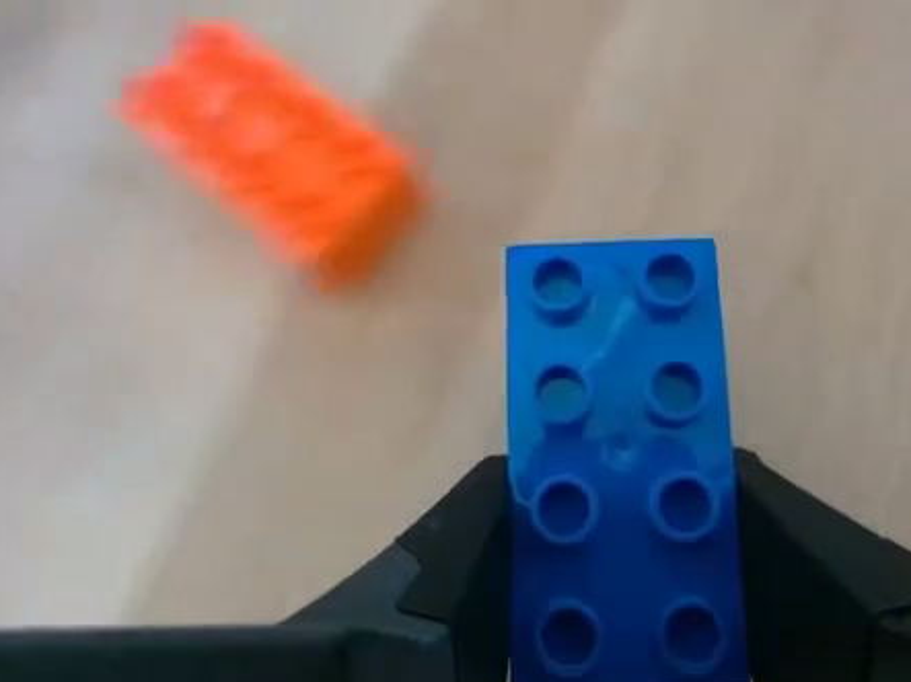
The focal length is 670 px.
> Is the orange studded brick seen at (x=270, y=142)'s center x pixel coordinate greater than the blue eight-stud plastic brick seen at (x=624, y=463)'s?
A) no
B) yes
A)
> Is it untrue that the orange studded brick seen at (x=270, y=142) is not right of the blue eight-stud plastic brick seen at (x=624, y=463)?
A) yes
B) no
B)
